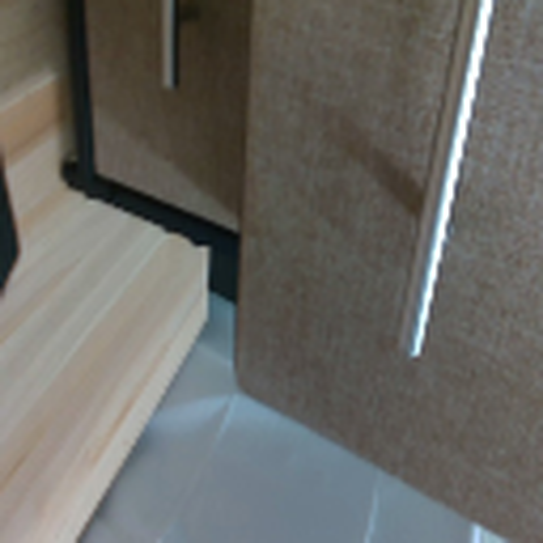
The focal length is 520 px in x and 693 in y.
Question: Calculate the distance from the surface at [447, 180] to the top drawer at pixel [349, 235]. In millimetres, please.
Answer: 64

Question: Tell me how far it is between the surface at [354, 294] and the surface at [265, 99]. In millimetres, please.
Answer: 85

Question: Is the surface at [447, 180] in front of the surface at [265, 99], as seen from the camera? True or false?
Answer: true

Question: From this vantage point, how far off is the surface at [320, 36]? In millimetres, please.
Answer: 230

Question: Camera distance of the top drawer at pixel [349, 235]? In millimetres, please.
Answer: 256

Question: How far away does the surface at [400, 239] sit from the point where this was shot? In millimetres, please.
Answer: 245

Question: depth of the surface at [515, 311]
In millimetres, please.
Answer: 233

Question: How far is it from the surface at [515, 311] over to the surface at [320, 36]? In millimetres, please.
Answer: 125

